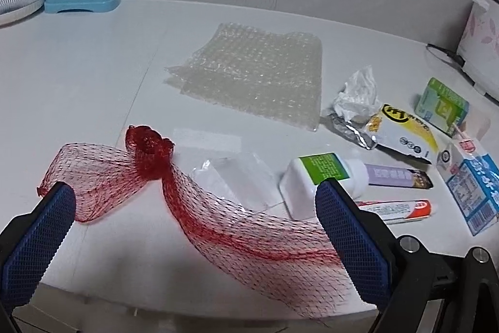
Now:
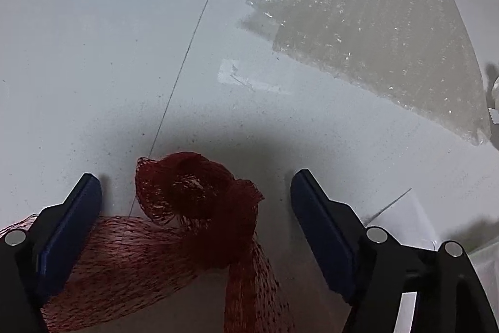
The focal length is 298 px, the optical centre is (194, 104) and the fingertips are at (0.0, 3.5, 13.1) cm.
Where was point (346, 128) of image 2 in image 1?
[214, 126]
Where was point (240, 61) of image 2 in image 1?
[160, 101]
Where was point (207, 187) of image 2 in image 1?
[153, 140]
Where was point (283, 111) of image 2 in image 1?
[179, 122]
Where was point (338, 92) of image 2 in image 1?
[213, 111]
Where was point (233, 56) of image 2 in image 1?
[156, 99]
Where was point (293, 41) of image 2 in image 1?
[191, 89]
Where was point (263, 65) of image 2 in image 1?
[172, 102]
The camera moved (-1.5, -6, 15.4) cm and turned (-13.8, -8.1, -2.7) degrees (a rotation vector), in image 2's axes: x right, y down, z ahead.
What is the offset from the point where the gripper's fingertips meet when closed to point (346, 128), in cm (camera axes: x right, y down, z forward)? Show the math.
In image 1: (214, 126)
Lens distortion: too large to triangulate
Depth by eye ≈ 13.8 cm
Right of the camera ≈ 7.7 cm
Down from the camera ≈ 1.2 cm
Offset = (right, down, depth) − fingertips = (7.7, 1.2, 13.8) − (0.0, 3.5, 13.1) = (7.7, -2.3, 0.7) cm
Between the fingers? no
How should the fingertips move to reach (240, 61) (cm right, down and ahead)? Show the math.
In image 1: (160, 101)
Lens distortion: small
Corrected for the turn = (160, 101) rotated by (13.8, 8.1, 2.7) degrees = (204, 27)
Shift in x = 204 − 240 = -36 px
Pixels from centre = 204 − 194 = 10 px
Depth = (focal length × move right − pixels from centre × move ahead) ÷ shift = (298 × (-1.5) − 10 × 15.4) ÷ (-36) = (-447 − 154) ÷ (-36) = -601 ÷ (-36) = 16.7 cm
Right of the camera = (x − centre x) × depth ÷ focal length = (240 − 194) × 16.7 ÷ 298 = 2.6 cm
Down from the camera = (y − centre y) × depth ÷ focal length = (61 − 104) × 16.7 ÷ 298 = -2.4 cm
Offset = (right, down, depth) − fingertips = (2.6, -2.4, 16.7) − (0.0, 3.5, 13.1) = (2.6, -5.9, 3.6) cm
Between the fingers? no
